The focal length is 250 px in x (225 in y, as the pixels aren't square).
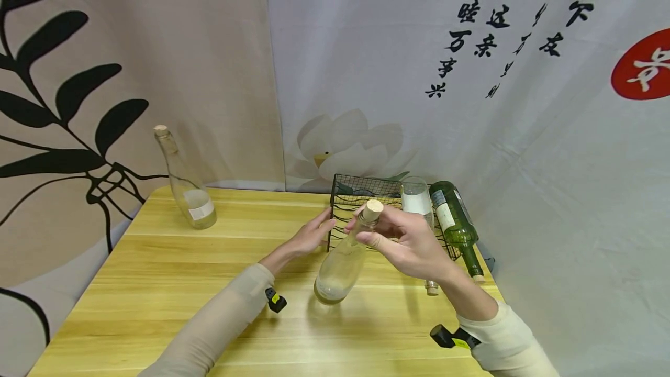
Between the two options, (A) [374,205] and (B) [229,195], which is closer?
(A) [374,205]

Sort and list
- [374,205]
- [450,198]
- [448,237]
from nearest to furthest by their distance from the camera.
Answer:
1. [374,205]
2. [448,237]
3. [450,198]

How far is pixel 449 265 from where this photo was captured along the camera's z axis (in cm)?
32.7

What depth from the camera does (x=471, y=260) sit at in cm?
55.7

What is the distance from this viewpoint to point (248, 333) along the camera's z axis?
51.8cm

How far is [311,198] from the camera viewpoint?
0.83m

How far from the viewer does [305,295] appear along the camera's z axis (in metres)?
0.60

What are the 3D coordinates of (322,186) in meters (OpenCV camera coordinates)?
(-0.055, -0.008, 0.827)

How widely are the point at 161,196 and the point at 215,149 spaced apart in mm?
244

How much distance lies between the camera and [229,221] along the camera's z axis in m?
0.72

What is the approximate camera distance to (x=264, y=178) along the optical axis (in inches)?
30.58

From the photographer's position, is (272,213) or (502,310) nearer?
(502,310)

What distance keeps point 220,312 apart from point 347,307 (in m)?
0.30

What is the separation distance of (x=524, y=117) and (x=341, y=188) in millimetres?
503

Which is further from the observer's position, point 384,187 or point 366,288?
point 384,187

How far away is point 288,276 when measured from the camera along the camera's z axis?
0.63 meters

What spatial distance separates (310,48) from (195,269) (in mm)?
604

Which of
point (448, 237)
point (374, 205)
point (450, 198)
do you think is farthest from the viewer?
point (450, 198)

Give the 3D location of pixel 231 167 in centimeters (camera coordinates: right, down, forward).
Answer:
(-31.2, -6.8, 72.4)

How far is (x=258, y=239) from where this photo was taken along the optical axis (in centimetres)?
69.3

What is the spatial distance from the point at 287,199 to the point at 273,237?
0.518 ft

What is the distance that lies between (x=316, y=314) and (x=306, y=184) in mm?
417

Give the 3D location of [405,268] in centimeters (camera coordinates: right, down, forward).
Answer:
(8.4, 11.3, 32.0)
